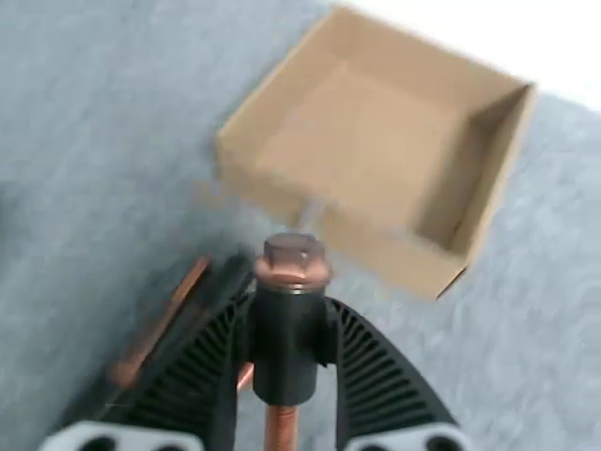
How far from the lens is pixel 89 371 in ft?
0.715

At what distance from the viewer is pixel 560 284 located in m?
0.267

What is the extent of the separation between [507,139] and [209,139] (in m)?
0.200

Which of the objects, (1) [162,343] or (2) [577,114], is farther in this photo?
(2) [577,114]

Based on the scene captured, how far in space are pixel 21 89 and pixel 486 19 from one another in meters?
0.360

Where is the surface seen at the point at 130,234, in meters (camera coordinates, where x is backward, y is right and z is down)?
(-0.258, -0.109, 0.005)

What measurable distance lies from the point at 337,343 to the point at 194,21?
0.343 m

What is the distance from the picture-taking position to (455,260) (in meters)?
0.211

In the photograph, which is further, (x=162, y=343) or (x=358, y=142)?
(x=358, y=142)

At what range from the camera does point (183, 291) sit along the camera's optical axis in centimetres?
23.6

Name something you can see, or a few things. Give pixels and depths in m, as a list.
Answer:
- black sleeve (284, 367): 0.113 m
- copper bolt (293, 262): 0.108 m

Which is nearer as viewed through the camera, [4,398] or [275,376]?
[275,376]

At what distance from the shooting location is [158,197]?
0.273 metres

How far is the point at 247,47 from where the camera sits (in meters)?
0.353

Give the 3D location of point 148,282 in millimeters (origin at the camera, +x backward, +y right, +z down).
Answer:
(-244, -93, 32)

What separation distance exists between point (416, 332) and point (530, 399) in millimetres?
68

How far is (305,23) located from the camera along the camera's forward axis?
0.375 metres

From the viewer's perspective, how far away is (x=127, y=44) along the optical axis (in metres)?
0.341
